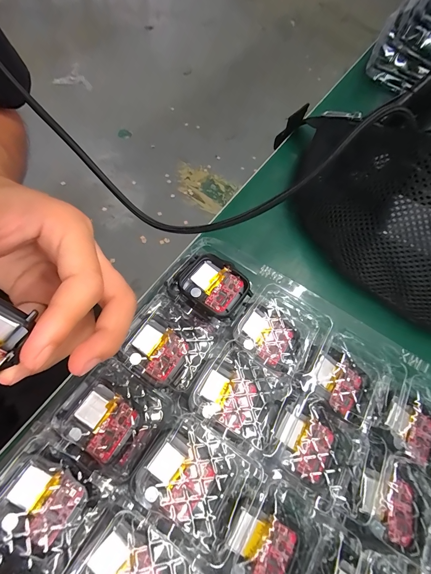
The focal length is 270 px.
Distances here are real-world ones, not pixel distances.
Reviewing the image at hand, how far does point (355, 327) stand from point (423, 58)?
14.72 inches

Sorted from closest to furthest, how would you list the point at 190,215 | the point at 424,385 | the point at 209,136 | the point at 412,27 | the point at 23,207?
the point at 23,207
the point at 424,385
the point at 412,27
the point at 190,215
the point at 209,136

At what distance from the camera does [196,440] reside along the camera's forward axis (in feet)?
0.494

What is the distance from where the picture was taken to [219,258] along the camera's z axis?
19.8 cm

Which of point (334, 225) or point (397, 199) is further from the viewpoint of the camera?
point (334, 225)

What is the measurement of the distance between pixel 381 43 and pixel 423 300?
35.8 cm

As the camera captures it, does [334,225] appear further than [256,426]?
Yes

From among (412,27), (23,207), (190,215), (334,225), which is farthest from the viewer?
(190,215)

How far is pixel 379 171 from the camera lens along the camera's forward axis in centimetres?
21.6

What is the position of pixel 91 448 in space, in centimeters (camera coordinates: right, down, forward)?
(-6.9, 8.9, 15.2)

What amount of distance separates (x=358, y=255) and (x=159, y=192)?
0.998 metres

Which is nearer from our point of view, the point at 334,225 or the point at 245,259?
the point at 245,259

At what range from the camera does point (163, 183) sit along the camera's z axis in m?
1.095

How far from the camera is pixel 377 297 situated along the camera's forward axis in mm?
234

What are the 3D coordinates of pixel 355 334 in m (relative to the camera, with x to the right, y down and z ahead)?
(0.095, 0.033, 0.187)

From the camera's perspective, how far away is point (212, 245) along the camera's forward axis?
0.660 ft

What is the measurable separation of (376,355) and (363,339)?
0.55 inches

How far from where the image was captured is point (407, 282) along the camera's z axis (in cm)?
21.5

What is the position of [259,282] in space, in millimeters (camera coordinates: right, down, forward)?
(32, -3, 196)

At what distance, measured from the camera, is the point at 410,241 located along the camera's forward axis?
0.665 feet

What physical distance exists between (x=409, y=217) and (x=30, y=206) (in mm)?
243

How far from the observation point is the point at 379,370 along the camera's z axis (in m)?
0.186
